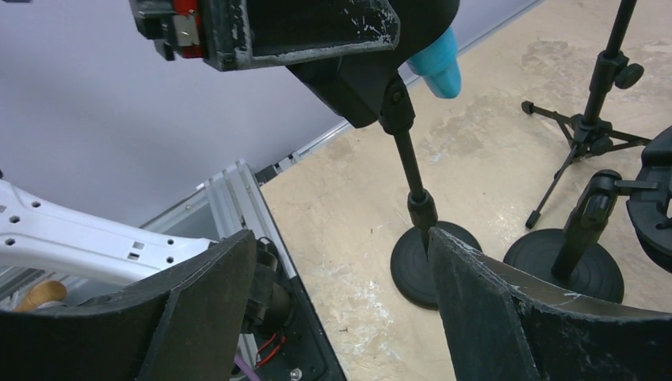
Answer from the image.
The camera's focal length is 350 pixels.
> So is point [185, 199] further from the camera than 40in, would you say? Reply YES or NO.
NO
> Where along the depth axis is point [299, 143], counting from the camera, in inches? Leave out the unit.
26.0
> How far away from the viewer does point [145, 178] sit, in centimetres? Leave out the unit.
57.6
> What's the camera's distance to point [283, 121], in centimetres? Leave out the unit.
61.5
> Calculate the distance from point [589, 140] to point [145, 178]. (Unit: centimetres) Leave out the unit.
63.7
